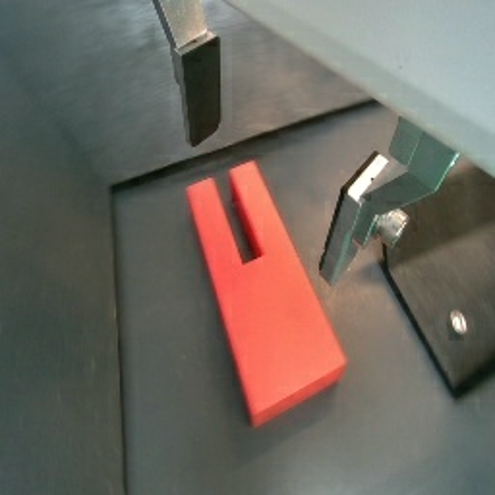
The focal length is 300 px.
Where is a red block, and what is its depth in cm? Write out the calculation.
Position in the image: (285, 347)
Edge pixels: (221, 306), (304, 273)
Span in pixels = √((304 - 221)² + (306 - 273)²) = 89 px
True span ≈ 6.0 cm
Distance = focal length × true span / span in pixels = 300 × 6.0 / 89 = 20.2 cm
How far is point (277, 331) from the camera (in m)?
0.195
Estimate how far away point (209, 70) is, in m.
0.155
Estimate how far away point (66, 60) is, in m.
0.268
